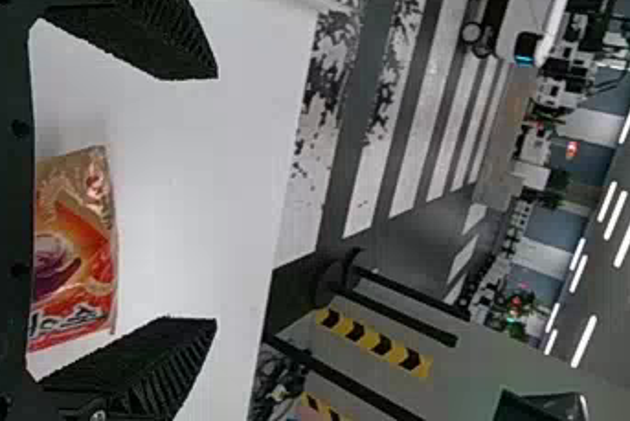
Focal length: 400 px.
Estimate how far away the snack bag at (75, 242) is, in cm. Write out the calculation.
Real span ~ 14.7 cm
Edge pixels: (71, 339), (79, 151)
Apparent span = sqrt((79 - 71)**2 + (339 - 151)**2) = 188 px
Distance from the camera = focal length * real span / apparent span = 400 * 14.7 / 188 = 31.3 cm
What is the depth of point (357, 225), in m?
2.752
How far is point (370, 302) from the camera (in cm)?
240.6
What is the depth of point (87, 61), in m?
0.310
